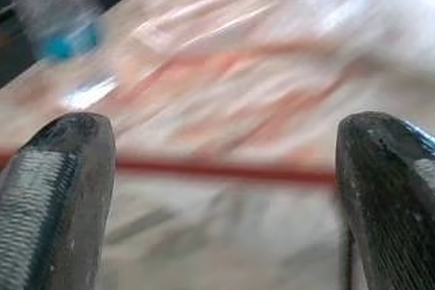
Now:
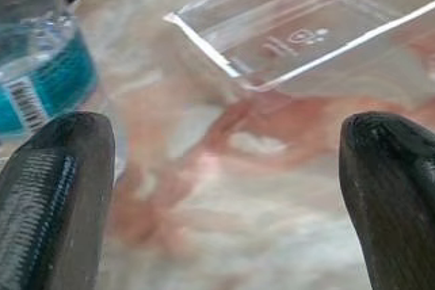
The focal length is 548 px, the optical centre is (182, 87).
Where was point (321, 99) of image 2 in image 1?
[206, 56]
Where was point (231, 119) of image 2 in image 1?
[165, 67]
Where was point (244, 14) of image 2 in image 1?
[175, 28]
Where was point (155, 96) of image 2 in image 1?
[128, 65]
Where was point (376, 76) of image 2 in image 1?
[232, 45]
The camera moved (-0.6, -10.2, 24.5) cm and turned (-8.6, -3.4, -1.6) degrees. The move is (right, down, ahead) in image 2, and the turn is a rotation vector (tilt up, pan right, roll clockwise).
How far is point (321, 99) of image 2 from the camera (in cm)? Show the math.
In image 1: (206, 56)
Lens distortion: small
With the camera's turn undone = (206, 56) rotated by (8.6, 3.4, 1.6) degrees = (242, -27)
Parallax in y = -27 - 99 = -126 px
Pixels from centre = -27 - 87 = -114 px
Depth = (focal length * move down - pixels from centre * move ahead) / parallax = (548 * (-10.2) - (-114) * 24.5) / (-126) = (-5589.6 - (-2793)) / (-126) = -2796.6 / (-126) = 22.2 cm
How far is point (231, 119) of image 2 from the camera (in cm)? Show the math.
In image 1: (165, 67)
Lens distortion: small
With the camera's turn undone = (165, 67) rotated by (8.6, 3.4, 1.6) degrees = (199, -16)
Parallax in y = -16 - 119 = -135 px
Pixels from centre = -16 - 87 = -103 px
Depth = (focal length * move down - pixels from centre * move ahead) / parallax = (548 * (-10.2) - (-103) * 24.5) / (-135) = (-5589.6 - (-2523.5)) / (-135) = -3066.1 / (-135) = 22.7 cm
